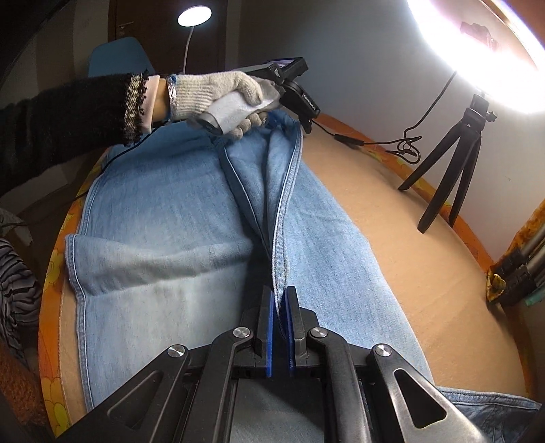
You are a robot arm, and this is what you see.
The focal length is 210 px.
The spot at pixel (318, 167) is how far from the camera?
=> About 29.9 centimeters from the camera.
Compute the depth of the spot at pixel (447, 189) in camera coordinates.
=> Estimated at 20.1 centimeters.
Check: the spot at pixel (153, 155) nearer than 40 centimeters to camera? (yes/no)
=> Yes.
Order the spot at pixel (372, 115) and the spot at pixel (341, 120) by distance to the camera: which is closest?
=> The spot at pixel (372, 115) is in front.
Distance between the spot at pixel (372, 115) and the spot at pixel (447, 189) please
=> Looks like 31.3 centimeters.
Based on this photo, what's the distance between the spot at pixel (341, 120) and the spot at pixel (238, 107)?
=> My estimate is 42.9 centimeters.
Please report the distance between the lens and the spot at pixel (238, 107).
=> About 20.4 centimeters from the camera.
